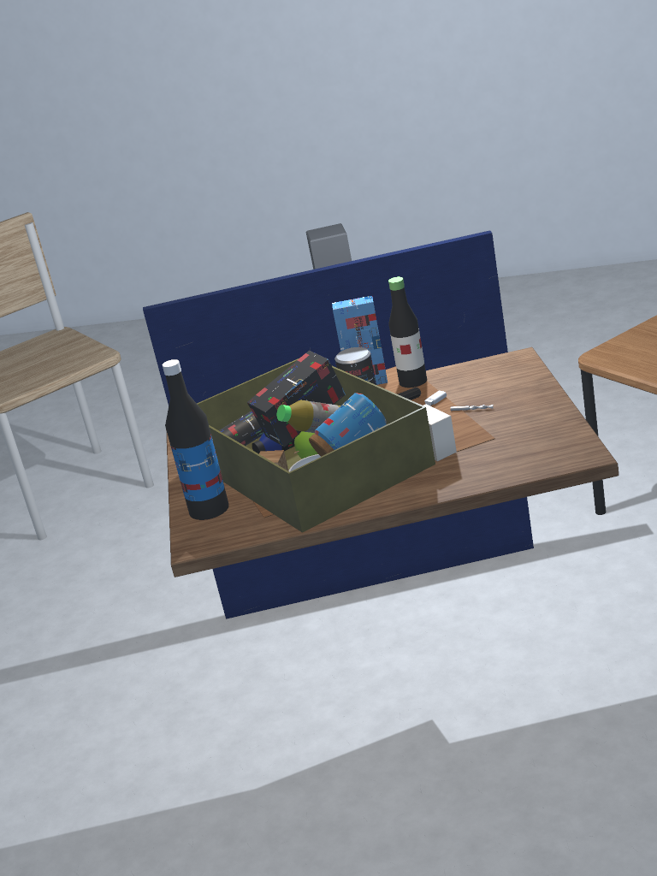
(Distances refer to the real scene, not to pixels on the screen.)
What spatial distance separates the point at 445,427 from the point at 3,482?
7.663 ft

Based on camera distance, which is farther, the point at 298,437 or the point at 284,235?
the point at 284,235

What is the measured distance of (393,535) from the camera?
3285mm

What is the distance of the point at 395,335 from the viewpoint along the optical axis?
2.636 meters

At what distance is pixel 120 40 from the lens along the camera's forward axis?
16.063 ft

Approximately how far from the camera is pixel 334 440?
2.302 m

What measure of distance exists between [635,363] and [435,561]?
2.354ft

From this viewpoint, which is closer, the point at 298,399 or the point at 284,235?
the point at 298,399

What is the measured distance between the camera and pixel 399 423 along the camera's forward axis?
2.294 meters

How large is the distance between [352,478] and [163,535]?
1608mm

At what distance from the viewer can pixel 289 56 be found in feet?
15.824

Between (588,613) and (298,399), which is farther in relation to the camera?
(588,613)

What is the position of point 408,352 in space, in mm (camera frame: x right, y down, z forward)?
(165, -176, 2646)

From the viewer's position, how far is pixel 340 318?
8.710ft

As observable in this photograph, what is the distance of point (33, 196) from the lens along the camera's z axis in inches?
207.08

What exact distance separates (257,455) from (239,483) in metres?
0.147

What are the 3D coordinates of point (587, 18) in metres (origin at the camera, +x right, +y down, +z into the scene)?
(0.928, -1.505, 4.593)
